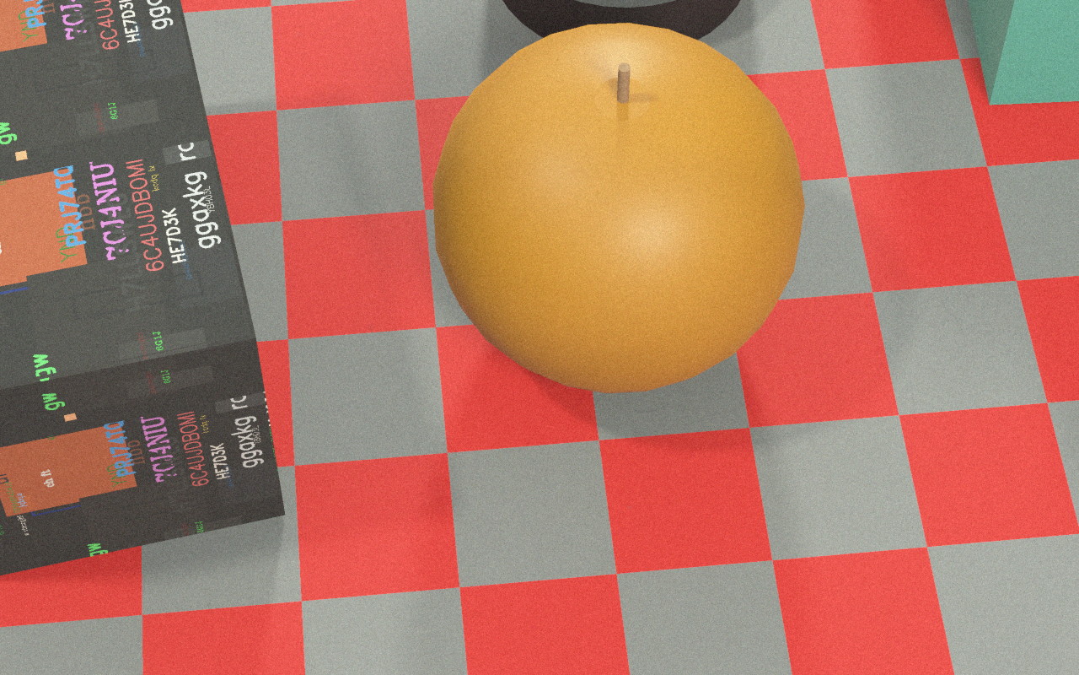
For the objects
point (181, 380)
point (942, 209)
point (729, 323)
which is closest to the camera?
point (181, 380)

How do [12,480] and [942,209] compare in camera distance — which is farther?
[942,209]

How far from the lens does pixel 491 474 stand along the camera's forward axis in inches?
21.83

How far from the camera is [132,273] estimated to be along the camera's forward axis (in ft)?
1.631

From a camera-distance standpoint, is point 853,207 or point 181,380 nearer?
point 181,380

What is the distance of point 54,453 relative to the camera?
0.505 metres

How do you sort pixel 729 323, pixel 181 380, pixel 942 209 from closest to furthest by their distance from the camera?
pixel 181 380, pixel 729 323, pixel 942 209

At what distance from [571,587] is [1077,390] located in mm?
128

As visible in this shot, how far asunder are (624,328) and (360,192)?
0.107 m

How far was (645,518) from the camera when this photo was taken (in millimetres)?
548

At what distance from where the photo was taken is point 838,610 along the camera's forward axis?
53.5 cm

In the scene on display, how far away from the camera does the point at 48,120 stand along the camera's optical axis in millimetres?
519

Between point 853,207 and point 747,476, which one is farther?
point 853,207

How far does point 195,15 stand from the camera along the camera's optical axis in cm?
63.1

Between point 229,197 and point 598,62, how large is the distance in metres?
0.117

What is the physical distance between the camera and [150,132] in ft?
1.698

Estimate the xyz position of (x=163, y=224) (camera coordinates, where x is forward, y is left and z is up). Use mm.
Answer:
(504, 77, 23)

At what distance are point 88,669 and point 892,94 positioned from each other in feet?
0.801

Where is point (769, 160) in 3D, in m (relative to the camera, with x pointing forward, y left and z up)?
(0.525, -0.049, 0.038)

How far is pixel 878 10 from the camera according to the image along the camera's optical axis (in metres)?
0.632

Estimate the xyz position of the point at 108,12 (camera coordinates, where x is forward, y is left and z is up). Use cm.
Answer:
(53.6, 9.4, 7.1)

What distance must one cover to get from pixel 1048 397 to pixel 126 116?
0.218 m

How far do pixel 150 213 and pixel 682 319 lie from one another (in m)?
0.113
